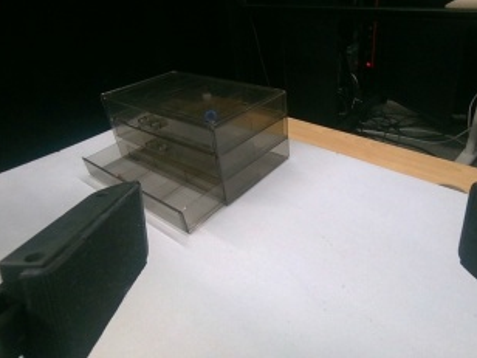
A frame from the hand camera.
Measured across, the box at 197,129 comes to 24.3 cm.
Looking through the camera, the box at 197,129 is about 37.4 cm away.
